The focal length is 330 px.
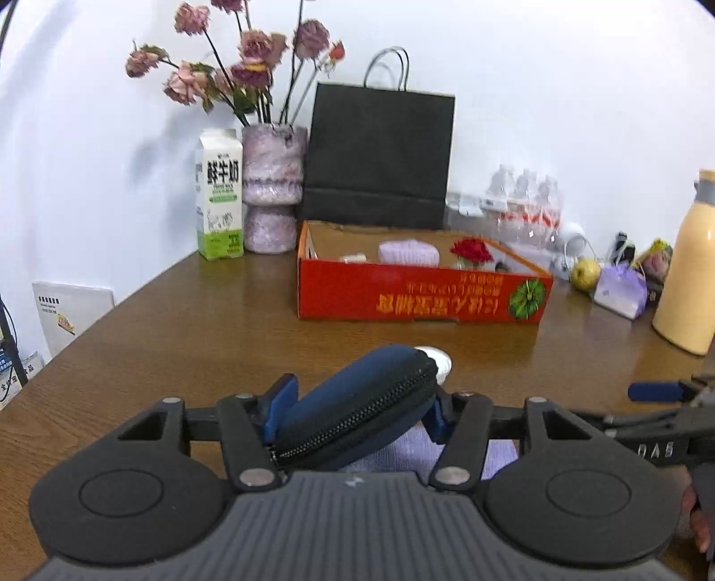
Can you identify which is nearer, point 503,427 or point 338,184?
point 503,427

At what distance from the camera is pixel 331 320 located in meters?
0.37

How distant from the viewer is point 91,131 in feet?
1.89

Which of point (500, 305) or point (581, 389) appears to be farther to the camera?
point (500, 305)

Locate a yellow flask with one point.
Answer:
(690, 264)

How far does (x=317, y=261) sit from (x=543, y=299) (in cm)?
29.3

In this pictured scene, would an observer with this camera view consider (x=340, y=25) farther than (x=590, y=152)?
No

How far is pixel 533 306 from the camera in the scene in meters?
0.39

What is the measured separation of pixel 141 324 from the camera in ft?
1.04

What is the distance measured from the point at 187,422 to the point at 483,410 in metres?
0.09

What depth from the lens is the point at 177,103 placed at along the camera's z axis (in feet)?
1.90

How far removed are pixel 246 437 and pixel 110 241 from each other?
2.912ft

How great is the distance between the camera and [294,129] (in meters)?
0.52

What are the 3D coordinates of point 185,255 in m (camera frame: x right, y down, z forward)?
(-0.401, -0.100, 0.709)

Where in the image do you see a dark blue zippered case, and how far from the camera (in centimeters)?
(357,407), 11.4 centimeters

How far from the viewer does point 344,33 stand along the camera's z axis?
1.753 ft

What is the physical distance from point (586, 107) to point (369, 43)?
54.2cm

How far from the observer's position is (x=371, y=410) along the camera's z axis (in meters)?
0.11

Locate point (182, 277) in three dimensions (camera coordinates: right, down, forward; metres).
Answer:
(-0.261, -0.030, 0.456)
